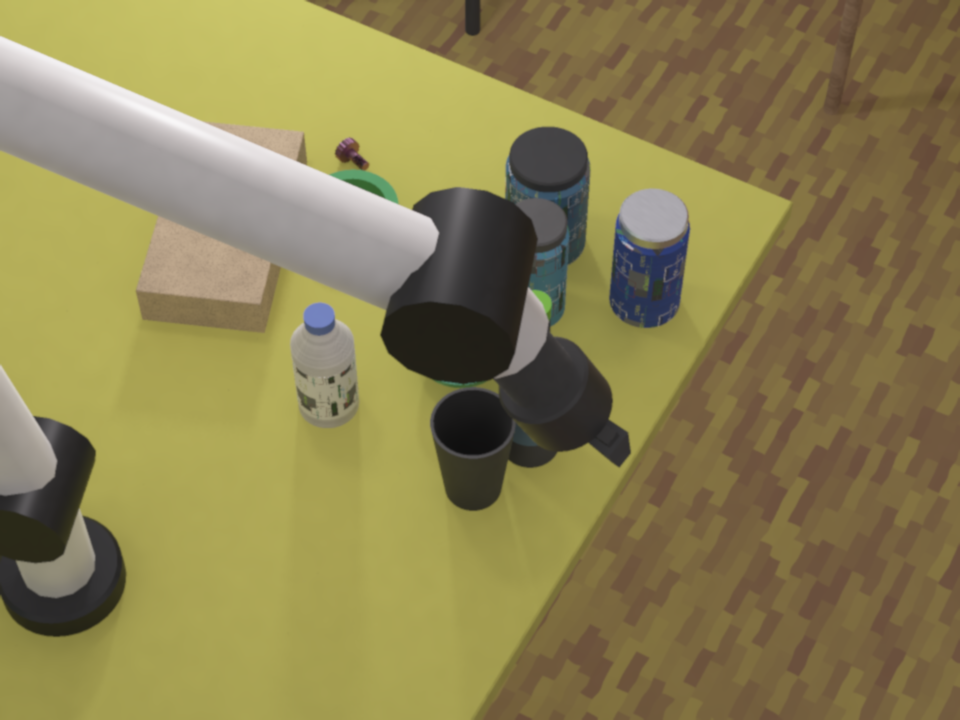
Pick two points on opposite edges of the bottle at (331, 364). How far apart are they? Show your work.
Actual span ≈ 6.0 cm
Edge pixels: (293, 368), (355, 362)
Span in pixels = √((355 − 293)² + (368 − 362)²) = 62 px
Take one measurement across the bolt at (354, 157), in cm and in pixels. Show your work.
Actual span ≈ 4.2 cm
Edge pixels: (340, 143), (366, 169)
Span in pixels = √((366 − 340)² + (169 − 143)²) = 37 px
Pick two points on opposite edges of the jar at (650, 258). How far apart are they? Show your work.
Actual span ≈ 7.2 cm
Edge pixels: (613, 255), (685, 261)
Span in pixels = √((685 − 613)² + (261 − 255)²) = 72 px
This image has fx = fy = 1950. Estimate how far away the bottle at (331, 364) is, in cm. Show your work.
Distance = focal length × actual span ÷ span in pixels = 1950 × 6.0 ÷ 62 = 188.7 cm
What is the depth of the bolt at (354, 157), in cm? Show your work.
Distance = focal length × actual span ÷ span in pixels = 1950 × 4.2 ÷ 37 = 221.4 cm
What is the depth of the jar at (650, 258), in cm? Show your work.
Distance = focal length × actual span ÷ span in pixels = 1950 × 7.2 ÷ 72 = 195.0 cm
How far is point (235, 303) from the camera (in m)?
1.994
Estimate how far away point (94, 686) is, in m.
1.795
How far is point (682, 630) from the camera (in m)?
2.873
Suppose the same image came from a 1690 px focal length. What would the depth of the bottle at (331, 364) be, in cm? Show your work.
Distance = focal length × actual span ÷ span in pixels = 1690 × 6.0 ÷ 62 = 163.5 cm
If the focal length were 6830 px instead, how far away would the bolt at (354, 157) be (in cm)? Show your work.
Distance = focal length × actual span ÷ span in pixels = 6830 × 4.2 ÷ 37 = 775.3 cm
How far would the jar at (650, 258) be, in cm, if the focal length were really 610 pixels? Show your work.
Distance = focal length × actual span ÷ span in pixels = 610 × 7.2 ÷ 72 = 61.0 cm
